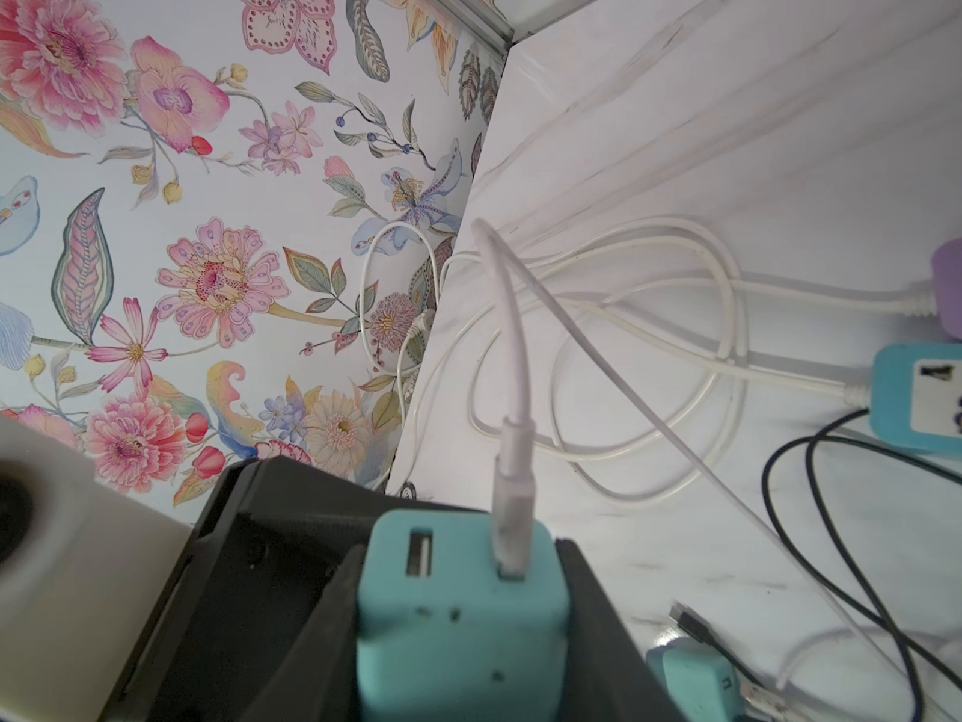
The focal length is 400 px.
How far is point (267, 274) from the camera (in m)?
0.555
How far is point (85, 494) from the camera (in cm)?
8.7
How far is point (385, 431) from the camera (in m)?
0.701
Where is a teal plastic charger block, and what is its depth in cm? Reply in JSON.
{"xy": [461, 642], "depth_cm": 7.1}
